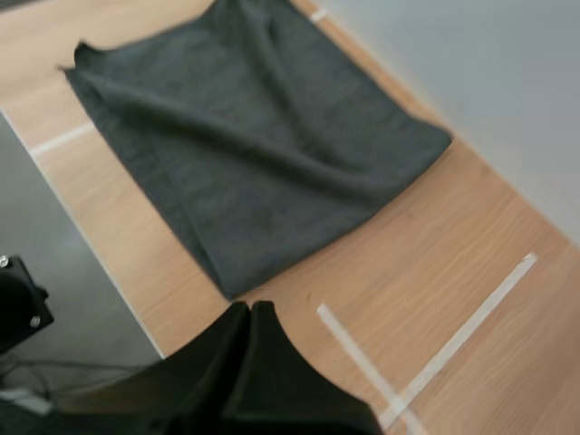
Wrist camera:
Operator: For the log: distance between point (130, 60) and point (178, 375)?
Options: 55.8 cm | 28.9 cm
Robot: 55.8 cm
Operator: For the log: distance between point (105, 174) and point (420, 204)?
Options: 40.1 cm | 78.5 cm | 153.7 cm | 300.8 cm
Robot: 40.1 cm
Operator: For the log: distance between point (550, 89) and point (410, 421)?
Options: 24.6 cm | 16.4 cm | 37.1 cm
Robot: 37.1 cm
